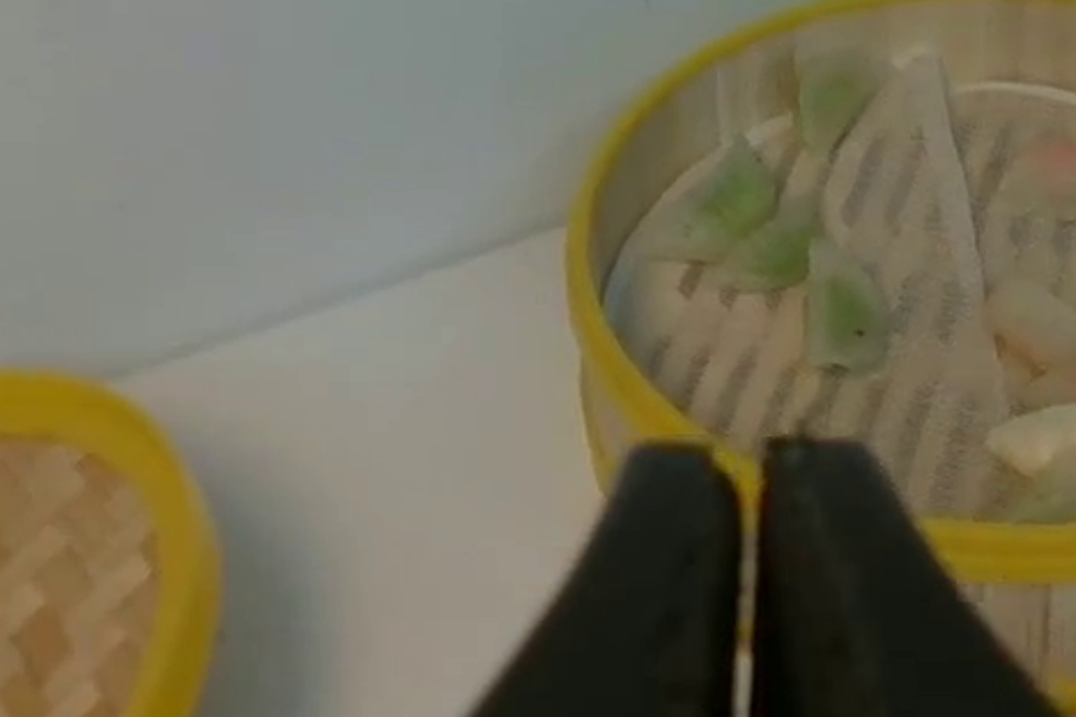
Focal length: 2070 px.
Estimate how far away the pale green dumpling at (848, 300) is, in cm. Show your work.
True size ≈ 3.8 cm
Opposite edges: (848, 253), (848, 371)
Apparent size = 371 - 253 = 118 px
Depth = focal length × true size / apparent size = 2070 × 3.8 / 118 = 66.7 cm
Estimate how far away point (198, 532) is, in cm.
52.3
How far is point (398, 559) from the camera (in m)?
0.61
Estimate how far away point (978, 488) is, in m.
0.58
